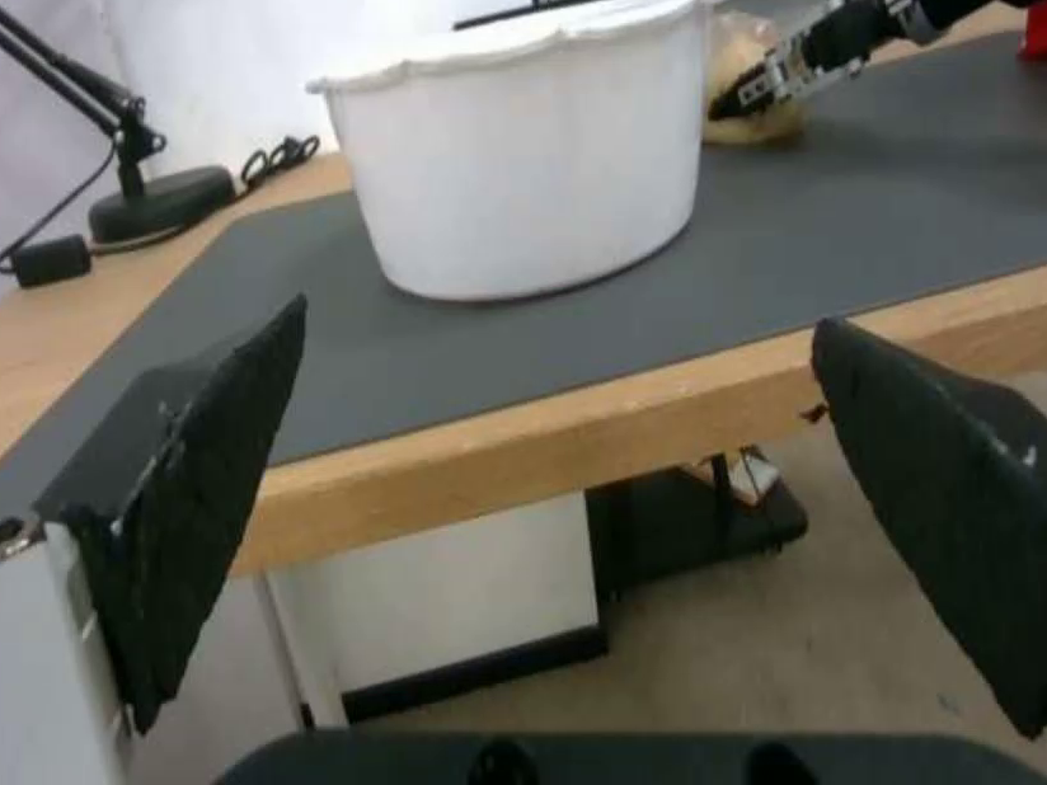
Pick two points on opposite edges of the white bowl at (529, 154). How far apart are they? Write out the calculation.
Real span ~ 18.4 cm
Edges: (357, 193), (702, 116)
Span in the image = sqrt((702 - 357)**2 + (193 - 116)**2) = 353 px
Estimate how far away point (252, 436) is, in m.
0.103
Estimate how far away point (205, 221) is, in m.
0.618
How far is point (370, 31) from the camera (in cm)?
80.4
